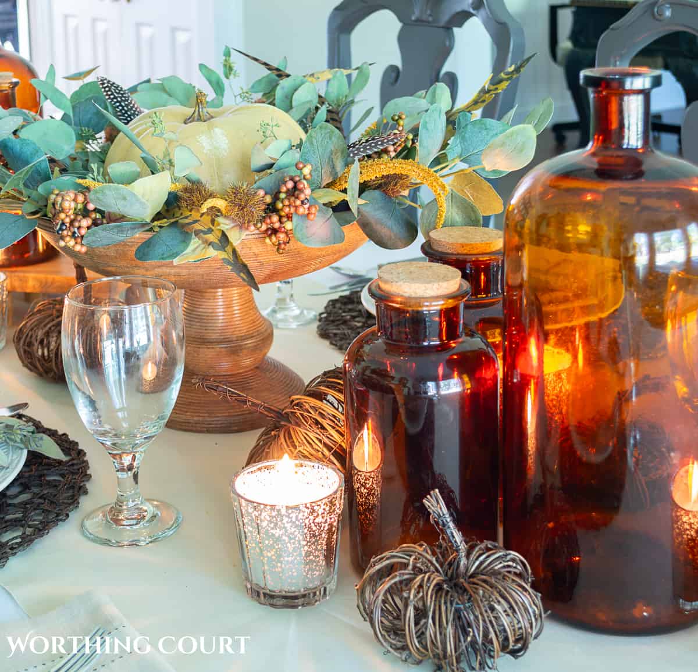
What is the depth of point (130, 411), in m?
0.583
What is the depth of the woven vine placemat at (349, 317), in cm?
99.1
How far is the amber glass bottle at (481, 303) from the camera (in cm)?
60.4
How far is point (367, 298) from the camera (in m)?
0.886
